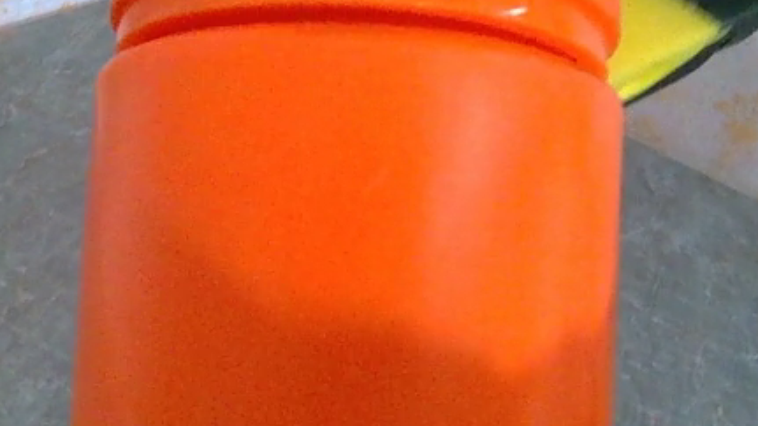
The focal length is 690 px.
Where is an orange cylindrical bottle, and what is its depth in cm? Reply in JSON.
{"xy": [345, 375], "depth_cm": 5.1}
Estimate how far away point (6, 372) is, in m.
0.297
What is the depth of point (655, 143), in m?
0.630
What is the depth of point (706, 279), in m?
0.456
